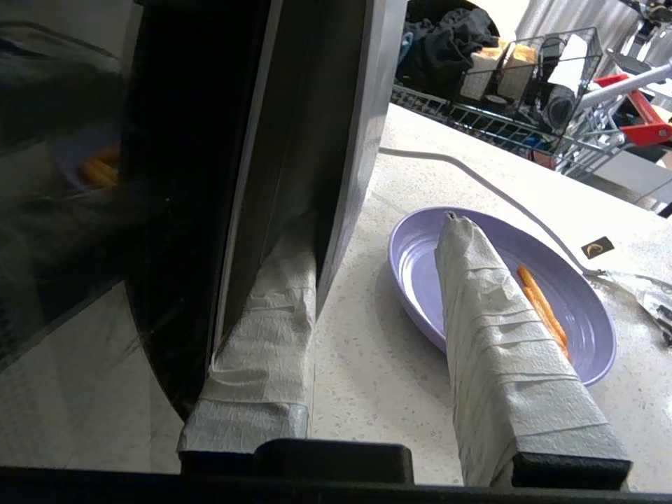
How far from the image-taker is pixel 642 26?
2.409 m

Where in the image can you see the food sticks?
(542,304)

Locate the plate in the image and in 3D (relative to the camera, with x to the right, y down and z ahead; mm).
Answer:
(420, 280), at (72, 25, 389)

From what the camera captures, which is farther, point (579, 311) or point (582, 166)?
point (582, 166)

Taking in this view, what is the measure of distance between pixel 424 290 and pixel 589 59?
803mm

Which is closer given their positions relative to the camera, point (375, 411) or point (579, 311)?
point (375, 411)

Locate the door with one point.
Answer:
[182,211]

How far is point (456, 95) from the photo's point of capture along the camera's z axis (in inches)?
37.45

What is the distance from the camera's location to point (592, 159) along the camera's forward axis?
954 mm

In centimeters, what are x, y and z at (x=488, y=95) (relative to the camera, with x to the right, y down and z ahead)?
(32.6, -33.3, 95.9)

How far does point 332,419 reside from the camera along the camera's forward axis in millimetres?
274

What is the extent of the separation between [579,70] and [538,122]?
12.2 centimetres

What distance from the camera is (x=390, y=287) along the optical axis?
38.2cm

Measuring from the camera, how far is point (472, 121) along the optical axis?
969mm

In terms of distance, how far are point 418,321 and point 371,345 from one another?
0.125 ft

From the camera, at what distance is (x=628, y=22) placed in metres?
2.529

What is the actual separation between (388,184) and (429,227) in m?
0.089

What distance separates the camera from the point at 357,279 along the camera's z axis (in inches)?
14.94

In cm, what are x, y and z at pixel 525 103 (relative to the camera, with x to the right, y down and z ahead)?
(39.6, -31.0, 94.0)
